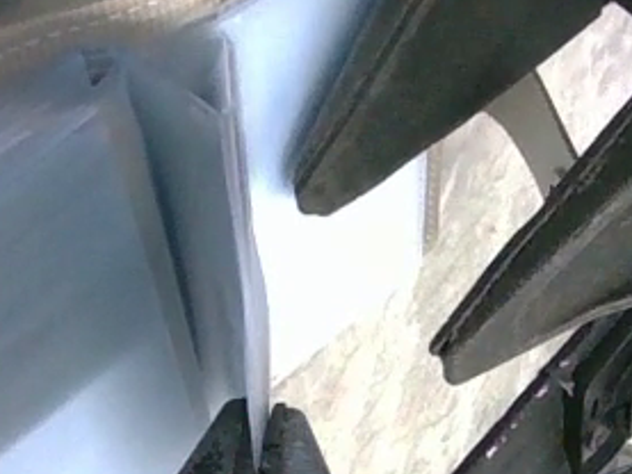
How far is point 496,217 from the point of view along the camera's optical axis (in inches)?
12.54

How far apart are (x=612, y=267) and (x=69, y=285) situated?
0.277 feet

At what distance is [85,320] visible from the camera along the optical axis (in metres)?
0.142

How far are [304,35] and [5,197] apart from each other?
0.201 ft

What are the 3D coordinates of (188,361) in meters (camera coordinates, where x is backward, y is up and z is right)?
(-0.161, -0.021, -0.021)

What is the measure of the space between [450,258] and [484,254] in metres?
0.020

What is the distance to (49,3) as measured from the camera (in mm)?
170

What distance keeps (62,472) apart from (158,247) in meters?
0.038

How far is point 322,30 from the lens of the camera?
0.550ft

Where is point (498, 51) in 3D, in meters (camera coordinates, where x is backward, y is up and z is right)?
(-0.185, 0.034, 0.034)

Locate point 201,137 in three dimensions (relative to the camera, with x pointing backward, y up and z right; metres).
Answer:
(-0.136, 0.013, -0.016)

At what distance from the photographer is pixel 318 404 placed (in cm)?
26.6

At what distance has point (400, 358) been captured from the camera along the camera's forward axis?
11.58 inches

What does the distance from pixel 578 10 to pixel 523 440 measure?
22.7 cm

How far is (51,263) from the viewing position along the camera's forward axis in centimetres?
13.4

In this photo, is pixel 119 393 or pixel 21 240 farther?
pixel 119 393

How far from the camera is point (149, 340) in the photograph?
0.504 ft

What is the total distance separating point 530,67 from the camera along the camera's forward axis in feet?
0.644

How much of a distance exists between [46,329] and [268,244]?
0.057 metres
